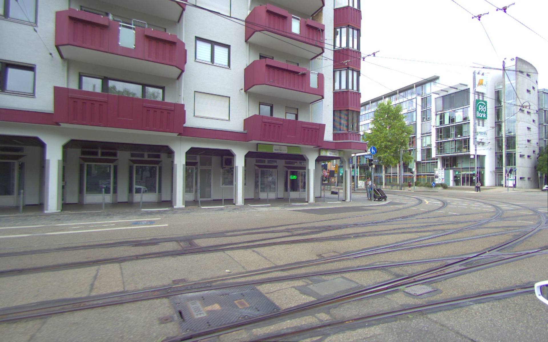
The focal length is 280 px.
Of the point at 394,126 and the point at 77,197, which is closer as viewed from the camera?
the point at 77,197

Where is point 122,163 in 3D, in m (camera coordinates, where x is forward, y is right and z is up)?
(16.26, -8.92, 0.54)

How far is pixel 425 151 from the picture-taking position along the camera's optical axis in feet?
233

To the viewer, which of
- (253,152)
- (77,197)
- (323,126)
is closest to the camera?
(77,197)

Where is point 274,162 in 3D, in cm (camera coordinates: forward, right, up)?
(2128, -15, 76)

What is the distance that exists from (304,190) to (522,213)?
10566 millimetres

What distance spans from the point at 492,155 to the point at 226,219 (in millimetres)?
70858

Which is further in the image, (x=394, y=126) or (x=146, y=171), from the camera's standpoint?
(x=394, y=126)

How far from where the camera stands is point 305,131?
16.3m

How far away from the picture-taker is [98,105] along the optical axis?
36.6 ft

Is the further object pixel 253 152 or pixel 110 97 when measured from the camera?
pixel 253 152

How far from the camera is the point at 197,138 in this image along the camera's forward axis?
14456mm

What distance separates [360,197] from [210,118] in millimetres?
11332

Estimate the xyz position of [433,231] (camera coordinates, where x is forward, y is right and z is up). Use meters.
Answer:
(7.47, 4.20, -1.50)

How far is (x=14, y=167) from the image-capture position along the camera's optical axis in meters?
13.7

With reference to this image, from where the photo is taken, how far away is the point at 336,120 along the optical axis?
19304mm

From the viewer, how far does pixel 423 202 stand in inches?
634

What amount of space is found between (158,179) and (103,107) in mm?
6583

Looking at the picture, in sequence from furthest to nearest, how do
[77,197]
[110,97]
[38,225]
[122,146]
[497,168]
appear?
[497,168], [122,146], [77,197], [110,97], [38,225]

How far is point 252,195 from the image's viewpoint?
67.0 feet

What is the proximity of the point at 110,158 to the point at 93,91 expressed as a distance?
572 cm

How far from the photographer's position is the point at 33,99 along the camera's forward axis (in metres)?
11.2

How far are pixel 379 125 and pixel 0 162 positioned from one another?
155 ft
